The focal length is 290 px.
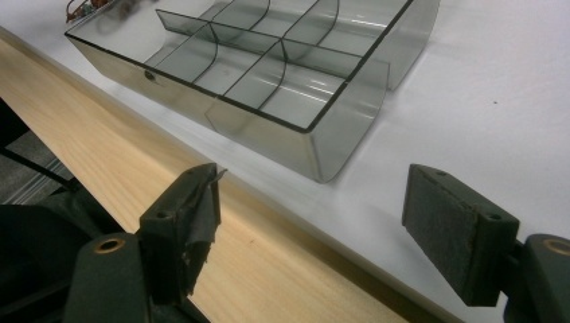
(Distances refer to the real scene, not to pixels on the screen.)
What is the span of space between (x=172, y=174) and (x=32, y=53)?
0.906ft

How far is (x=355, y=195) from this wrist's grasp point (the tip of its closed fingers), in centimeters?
2.8

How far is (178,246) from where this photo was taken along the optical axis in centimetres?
6.6

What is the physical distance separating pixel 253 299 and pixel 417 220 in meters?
0.07

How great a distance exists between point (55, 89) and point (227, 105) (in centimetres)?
24.7

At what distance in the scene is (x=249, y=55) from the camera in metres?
0.19

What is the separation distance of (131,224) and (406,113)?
0.16 m

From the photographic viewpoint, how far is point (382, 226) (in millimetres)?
117

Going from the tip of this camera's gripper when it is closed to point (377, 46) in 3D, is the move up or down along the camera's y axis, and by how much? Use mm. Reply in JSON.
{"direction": "up", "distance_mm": 50}

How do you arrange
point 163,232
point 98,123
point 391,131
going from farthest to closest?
point 98,123 > point 391,131 > point 163,232

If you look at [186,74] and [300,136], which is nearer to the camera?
[300,136]

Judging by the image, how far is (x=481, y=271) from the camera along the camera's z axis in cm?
6.4

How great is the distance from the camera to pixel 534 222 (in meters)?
0.11

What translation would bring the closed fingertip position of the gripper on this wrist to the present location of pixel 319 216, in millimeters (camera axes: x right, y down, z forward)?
(6, 17, 13)

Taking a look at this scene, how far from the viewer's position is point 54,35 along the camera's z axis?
29.2 cm

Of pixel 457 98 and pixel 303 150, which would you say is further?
pixel 457 98

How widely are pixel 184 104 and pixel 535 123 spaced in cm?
16.0

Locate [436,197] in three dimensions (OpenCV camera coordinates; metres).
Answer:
(0.040, 0.010, 0.077)

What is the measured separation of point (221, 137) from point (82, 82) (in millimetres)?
164

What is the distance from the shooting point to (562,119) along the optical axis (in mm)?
124

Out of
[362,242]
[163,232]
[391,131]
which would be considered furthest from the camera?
[391,131]

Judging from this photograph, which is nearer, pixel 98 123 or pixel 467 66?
pixel 467 66

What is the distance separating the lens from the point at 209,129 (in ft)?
0.55

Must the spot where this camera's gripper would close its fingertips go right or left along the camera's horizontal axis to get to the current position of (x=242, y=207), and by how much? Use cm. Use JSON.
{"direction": "left", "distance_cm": 3.0}

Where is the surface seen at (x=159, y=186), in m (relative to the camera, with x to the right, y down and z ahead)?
(-0.074, 0.015, 0.172)

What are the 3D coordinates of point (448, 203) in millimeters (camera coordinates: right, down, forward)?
(41, 11, 72)

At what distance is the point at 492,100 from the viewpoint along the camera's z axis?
137mm
